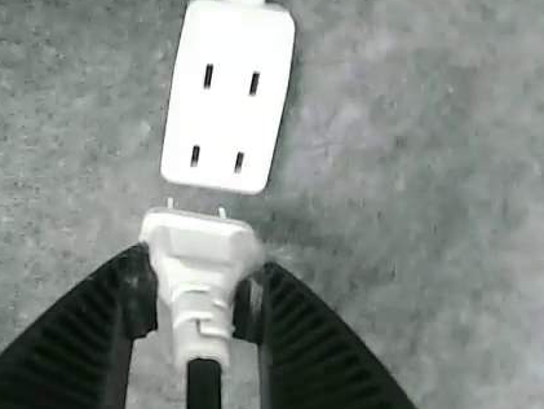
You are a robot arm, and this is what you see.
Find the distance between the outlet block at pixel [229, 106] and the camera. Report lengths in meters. roughly 0.160 meters
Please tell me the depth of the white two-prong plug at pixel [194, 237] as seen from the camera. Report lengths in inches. roughly 5.2 inches
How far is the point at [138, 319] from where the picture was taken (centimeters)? roughly 11.7 centimeters
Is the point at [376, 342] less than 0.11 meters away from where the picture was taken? no
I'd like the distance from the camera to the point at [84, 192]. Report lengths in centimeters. roughly 18.4 centimeters
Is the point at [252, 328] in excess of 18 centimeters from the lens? no
